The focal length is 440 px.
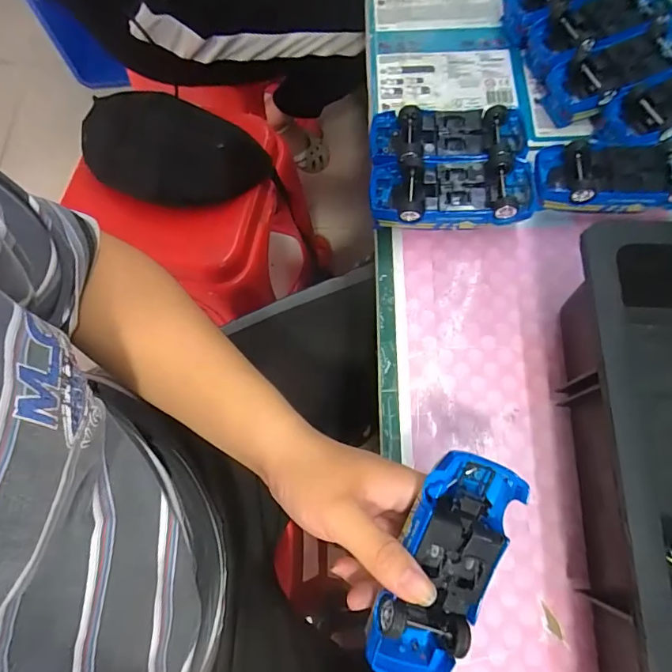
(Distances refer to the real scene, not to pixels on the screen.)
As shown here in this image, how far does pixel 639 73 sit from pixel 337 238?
970mm

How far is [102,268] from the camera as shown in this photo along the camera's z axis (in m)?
0.346

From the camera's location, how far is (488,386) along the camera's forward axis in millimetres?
350

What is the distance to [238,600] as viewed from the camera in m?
0.416

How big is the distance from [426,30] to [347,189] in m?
0.911

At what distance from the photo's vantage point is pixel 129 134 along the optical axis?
2.061 ft

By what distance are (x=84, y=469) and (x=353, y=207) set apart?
1219 mm

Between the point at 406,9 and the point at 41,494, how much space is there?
57.2 centimetres

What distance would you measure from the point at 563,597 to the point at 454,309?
0.219m

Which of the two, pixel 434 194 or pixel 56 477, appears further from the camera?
pixel 434 194

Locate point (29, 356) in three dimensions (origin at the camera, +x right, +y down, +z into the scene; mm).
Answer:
(-162, 11, 235)

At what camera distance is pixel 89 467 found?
268 millimetres

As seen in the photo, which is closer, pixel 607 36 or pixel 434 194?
pixel 434 194

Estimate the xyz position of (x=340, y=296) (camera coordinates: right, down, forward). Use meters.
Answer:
(0.005, -0.044, 0.496)

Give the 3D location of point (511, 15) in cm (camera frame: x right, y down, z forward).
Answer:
(19.1, -35.0, 48.6)

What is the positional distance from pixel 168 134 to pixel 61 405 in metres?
0.497

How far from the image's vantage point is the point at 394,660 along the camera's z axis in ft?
0.841

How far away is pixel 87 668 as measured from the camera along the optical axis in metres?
0.234

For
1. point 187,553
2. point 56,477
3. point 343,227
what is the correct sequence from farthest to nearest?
1. point 343,227
2. point 187,553
3. point 56,477

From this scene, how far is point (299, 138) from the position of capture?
1.100 meters

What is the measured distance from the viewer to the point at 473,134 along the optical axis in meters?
0.389

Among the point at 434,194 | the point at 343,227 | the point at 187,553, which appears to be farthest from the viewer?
the point at 343,227

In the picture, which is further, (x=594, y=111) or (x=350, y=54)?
(x=350, y=54)
